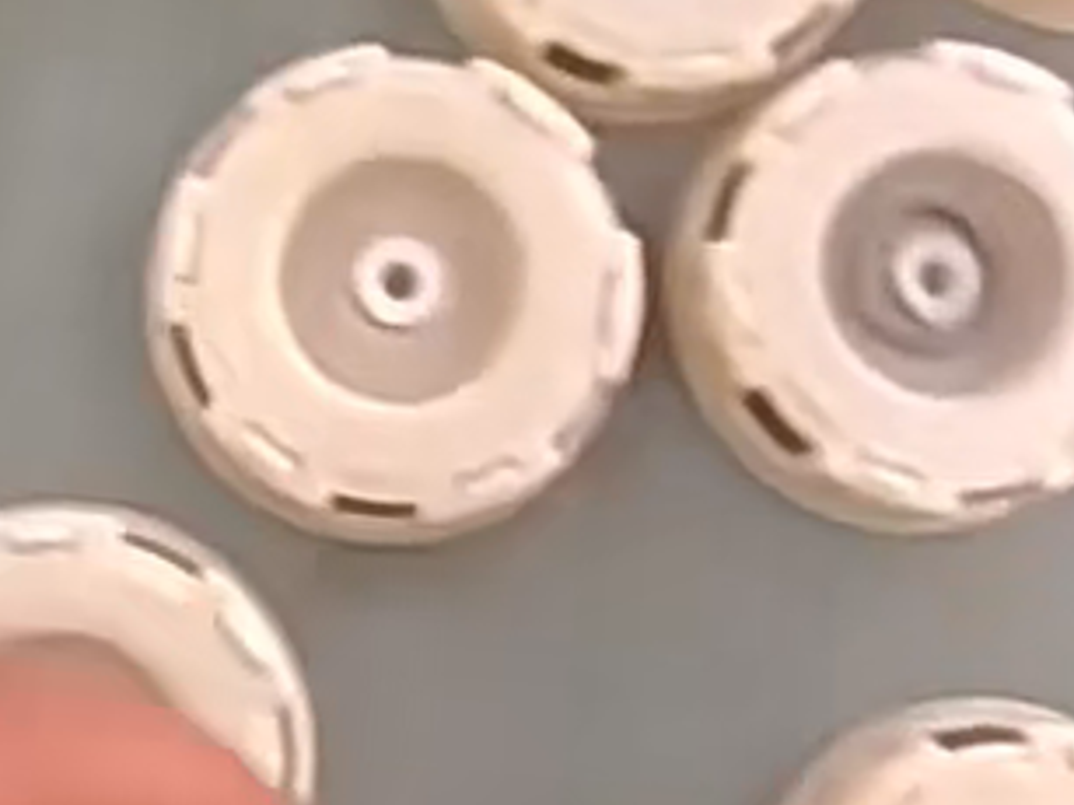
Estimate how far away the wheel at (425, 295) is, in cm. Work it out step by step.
Edges: (145, 295), (645, 295)
Real span ≈ 6.5 cm
Apparent span = 645 − 145 = 500 px
Focal length ≈ 2460 px
Depth = focal length × real span ÷ apparent span = 2460 × 6.5 ÷ 500 = 32.0 cm
